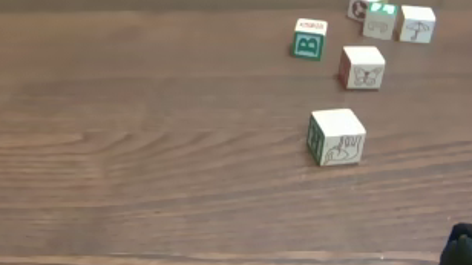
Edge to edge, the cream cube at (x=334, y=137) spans 4 centimetres.
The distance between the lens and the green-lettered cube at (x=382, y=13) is 53 centimetres.
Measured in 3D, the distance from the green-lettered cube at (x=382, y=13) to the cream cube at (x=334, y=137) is 24 centimetres.
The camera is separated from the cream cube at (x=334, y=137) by 35 centimetres.
